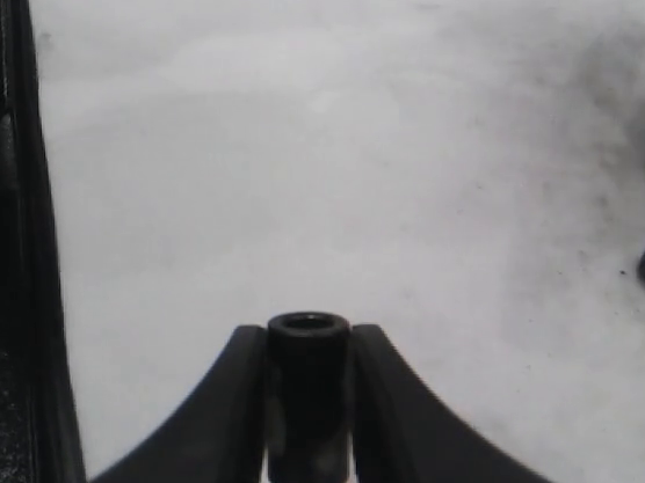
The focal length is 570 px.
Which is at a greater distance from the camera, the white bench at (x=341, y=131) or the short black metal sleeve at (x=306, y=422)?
The white bench.

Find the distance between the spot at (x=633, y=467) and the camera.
About 19.3 cm.

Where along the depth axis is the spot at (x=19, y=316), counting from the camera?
About 21.5 cm.

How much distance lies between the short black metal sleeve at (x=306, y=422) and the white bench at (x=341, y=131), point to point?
About 18.0 cm.

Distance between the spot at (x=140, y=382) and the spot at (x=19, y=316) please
About 5.5 cm.

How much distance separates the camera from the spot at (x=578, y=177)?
About 25.3 cm.

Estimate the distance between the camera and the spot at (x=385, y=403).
About 8.7 cm.

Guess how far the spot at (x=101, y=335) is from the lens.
About 21.5 cm.

